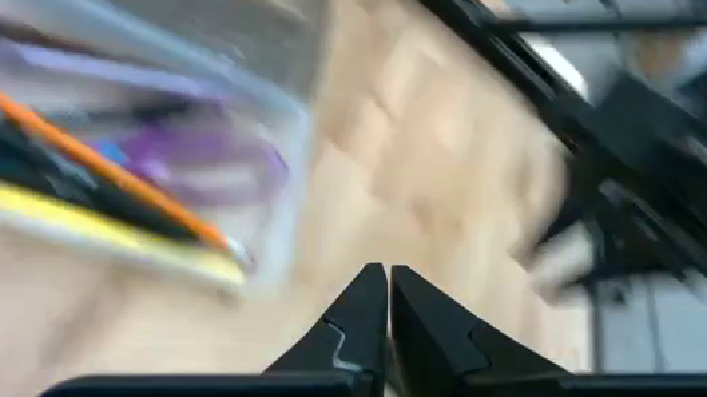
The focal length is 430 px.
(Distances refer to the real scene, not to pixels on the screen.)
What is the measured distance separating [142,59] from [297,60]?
119 mm

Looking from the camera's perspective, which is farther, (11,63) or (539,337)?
(539,337)

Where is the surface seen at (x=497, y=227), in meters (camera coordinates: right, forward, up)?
(0.133, 0.399, -0.027)

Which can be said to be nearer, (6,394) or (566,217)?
(6,394)

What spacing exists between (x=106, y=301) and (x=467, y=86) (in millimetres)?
404

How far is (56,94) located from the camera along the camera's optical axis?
0.236 meters

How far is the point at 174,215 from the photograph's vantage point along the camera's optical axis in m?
0.229

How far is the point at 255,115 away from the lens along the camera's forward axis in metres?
0.293

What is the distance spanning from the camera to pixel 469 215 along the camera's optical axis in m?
0.385

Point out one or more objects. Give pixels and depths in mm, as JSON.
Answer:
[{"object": "orange pencil", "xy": [79, 151], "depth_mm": 212}, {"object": "box", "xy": [267, 116], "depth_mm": 292}]

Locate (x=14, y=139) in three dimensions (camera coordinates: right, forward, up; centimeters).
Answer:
(-16.0, 20.1, 2.8)

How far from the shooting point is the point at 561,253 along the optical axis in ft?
1.432

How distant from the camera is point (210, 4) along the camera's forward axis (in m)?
0.316

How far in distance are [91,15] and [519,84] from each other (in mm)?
463

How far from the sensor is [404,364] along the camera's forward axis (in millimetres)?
88

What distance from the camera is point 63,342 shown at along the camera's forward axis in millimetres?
192

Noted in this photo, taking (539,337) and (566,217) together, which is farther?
(539,337)

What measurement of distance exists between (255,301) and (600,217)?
20.7 centimetres
